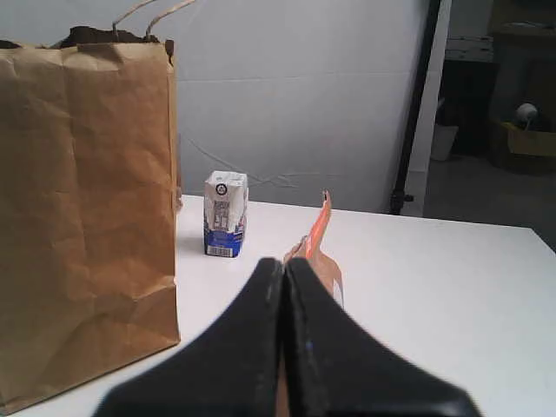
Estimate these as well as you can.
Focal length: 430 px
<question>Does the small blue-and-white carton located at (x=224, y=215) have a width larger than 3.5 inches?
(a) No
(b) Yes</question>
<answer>(a)</answer>
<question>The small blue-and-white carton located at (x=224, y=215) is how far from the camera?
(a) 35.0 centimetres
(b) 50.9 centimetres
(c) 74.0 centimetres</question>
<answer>(b)</answer>
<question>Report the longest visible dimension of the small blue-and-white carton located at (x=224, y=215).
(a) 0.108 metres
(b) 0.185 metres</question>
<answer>(a)</answer>
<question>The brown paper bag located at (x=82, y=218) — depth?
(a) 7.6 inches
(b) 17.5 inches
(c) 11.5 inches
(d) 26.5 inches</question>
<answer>(c)</answer>
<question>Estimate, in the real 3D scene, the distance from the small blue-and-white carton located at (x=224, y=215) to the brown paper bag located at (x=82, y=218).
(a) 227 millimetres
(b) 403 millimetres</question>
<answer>(a)</answer>
